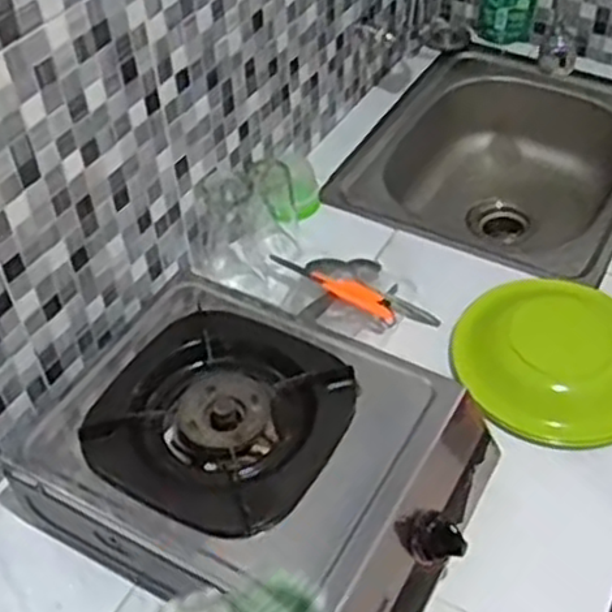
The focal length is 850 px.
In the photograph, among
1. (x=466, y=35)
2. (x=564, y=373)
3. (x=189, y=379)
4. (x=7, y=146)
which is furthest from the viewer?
(x=466, y=35)

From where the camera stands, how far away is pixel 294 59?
110.6 centimetres

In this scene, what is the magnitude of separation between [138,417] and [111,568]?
0.501 ft

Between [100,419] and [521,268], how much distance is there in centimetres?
55.6

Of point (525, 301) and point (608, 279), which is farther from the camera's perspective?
point (608, 279)

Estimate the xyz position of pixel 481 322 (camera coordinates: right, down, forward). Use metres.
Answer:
(0.189, 0.017, 0.907)

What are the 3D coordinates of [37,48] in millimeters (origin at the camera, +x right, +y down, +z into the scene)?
(-223, -215, 725)

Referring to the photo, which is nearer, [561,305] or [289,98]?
[561,305]

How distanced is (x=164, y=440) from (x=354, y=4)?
711mm

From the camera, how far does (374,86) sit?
1.298 m

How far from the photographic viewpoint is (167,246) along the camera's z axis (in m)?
1.009

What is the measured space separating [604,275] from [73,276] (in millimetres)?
636

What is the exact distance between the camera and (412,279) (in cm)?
104.8

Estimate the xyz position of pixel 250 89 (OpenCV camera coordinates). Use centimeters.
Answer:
(-6.5, -26.0, 102.7)

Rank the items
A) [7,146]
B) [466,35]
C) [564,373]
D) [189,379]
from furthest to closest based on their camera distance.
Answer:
[466,35] → [564,373] → [189,379] → [7,146]

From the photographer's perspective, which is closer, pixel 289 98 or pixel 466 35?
pixel 289 98

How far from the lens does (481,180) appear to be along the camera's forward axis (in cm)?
135.5

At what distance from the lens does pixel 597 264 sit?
1.117m

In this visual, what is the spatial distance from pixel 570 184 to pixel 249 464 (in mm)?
797

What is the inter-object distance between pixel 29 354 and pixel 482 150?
0.819 meters

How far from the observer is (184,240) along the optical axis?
40.52 inches

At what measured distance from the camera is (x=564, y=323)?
3.084 ft

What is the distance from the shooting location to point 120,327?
0.975 metres
